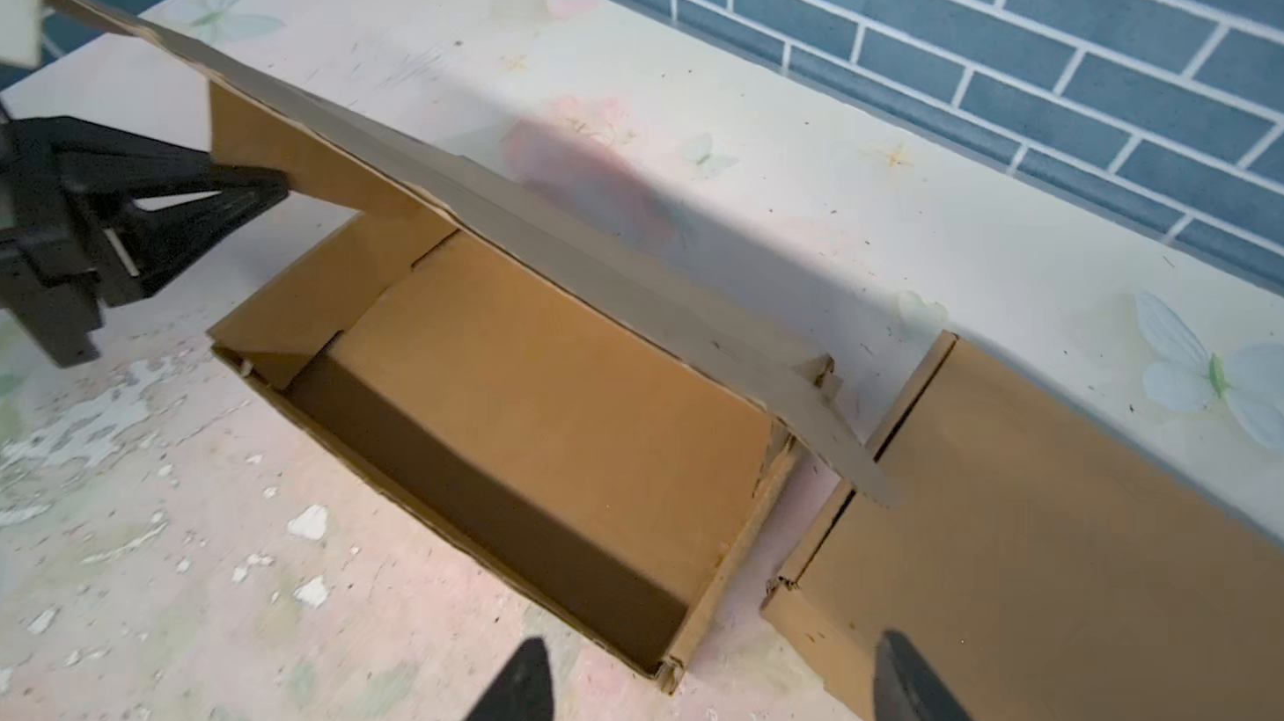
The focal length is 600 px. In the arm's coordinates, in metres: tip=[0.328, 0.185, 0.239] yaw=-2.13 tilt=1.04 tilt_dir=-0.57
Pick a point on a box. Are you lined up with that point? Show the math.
Box: pixel (557, 397)
Where the gripper would land, going straight down: (688, 714)
Gap right in the picture ≈ -0.079 m
Gap up in the picture ≈ 0.150 m
Picture right, in the arm's axes = (cos(yaw), sin(yaw)) = (cos(-2.13), sin(-2.13)) = (-0.531, -0.848)
Picture up, in the arm's axes = (-sin(yaw), cos(yaw)) = (0.848, -0.531)
Move = gap right × picture right + gap up × picture up = -0.079 × (-0.531, -0.848) + 0.150 × (0.848, -0.531) = (0.169, -0.013) m
Goal = tip + move = (0.328, 0.185) + (0.169, -0.013) = (0.497, 0.172) m
Length of the move = √(0.169² + (-0.013)²) = 0.169 m
Lined up (within 0.02 m)? 0.169 ≥ 0.02, so no
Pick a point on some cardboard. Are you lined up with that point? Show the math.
Cardboard: pixel (1173, 676)
Where the gripper would land, going straight down: (688, 714)
Gap right in the picture ≈ 0.205 m
Gap up in the picture ≈ 0.010 m
Picture right, in the arm's axes = (cos(yaw), sin(yaw)) = (cos(-2.13), sin(-2.13)) = (-0.531, -0.848)
Picture up, in the arm's axes = (-sin(yaw), cos(yaw)) = (0.848, -0.531)
Move = gap right × picture right + gap up × picture up = 0.205 × (-0.531, -0.848) + 0.010 × (0.848, -0.531) = (-0.100, -0.179) m
Goal = tip + move = (0.328, 0.185) + (-0.100, -0.179) = (0.228, 0.006) m
Length of the move = √((-0.100)² + (-0.179)²) = 0.205 m
Lined up (within 0.02 m)? 0.205 ≥ 0.02, so no
